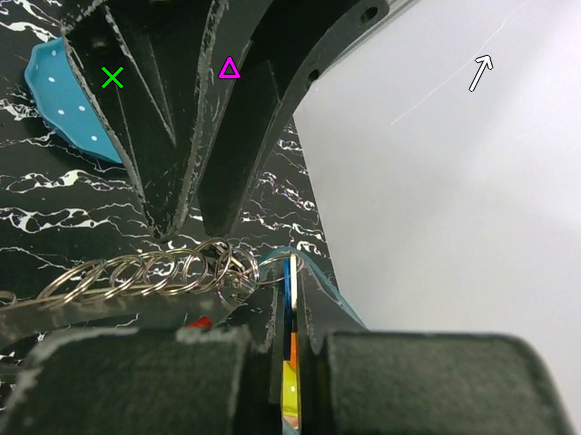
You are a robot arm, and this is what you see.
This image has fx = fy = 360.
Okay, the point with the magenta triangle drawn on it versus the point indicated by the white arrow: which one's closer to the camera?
the point with the magenta triangle drawn on it
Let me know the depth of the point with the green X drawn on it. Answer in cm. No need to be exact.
13 cm
